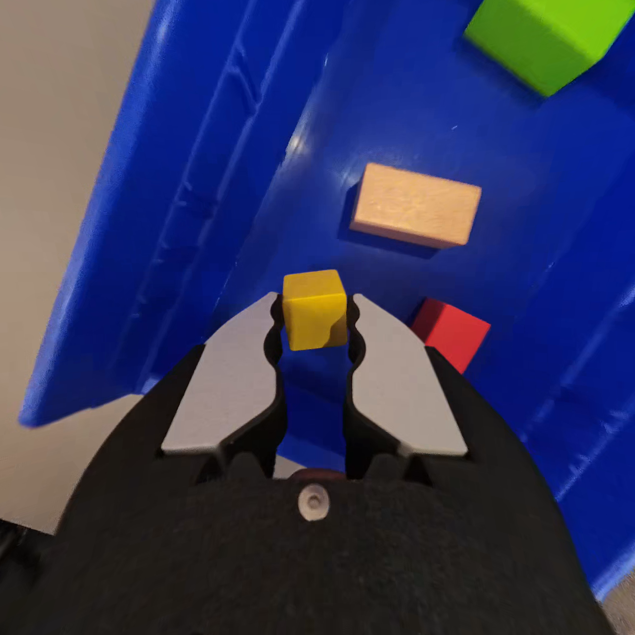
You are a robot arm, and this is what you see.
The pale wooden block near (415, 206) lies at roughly 138 mm from the camera.
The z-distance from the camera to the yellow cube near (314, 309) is 122 mm.
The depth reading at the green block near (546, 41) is 129 mm.
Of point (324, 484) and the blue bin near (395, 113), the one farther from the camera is the blue bin near (395, 113).
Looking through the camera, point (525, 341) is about 167 mm away.
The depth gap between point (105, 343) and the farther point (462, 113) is 58 mm.
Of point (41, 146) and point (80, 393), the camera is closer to point (80, 393).
